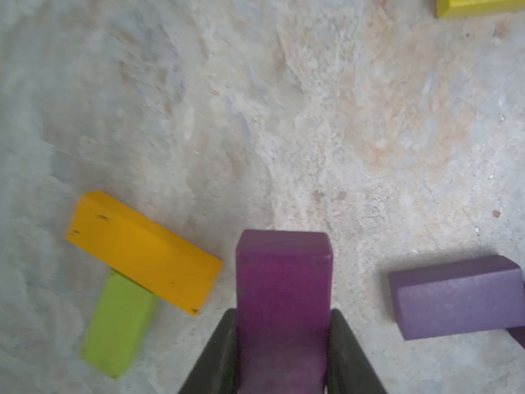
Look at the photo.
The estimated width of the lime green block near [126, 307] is 3.1 centimeters.
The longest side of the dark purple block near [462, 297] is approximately 6.2 centimeters.
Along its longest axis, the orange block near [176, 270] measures 8.6 centimeters.
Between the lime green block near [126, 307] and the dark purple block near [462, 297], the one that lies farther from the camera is the lime green block.
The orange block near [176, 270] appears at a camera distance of 14.7 centimeters.
